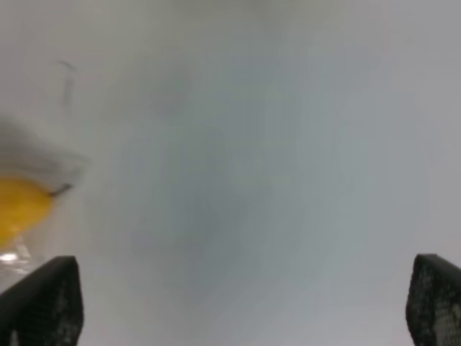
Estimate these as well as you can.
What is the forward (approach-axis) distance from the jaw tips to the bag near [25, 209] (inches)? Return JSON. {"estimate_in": 8.8}
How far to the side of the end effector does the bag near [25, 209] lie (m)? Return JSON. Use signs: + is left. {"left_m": 0.171}
